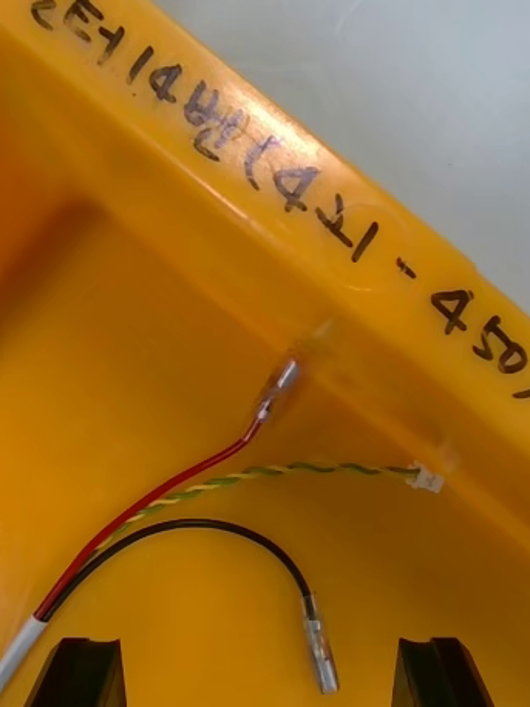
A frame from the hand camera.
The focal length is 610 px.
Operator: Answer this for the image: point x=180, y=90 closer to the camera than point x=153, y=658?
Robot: Yes.
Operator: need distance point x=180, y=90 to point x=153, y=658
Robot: Roughly 0.124 m in a straight line.
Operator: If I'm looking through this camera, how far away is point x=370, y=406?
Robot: 0.138 m, roughly.
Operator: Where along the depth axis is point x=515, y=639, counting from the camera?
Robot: 0.150 m or so.
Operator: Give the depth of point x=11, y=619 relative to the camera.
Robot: It's 0.140 m away.
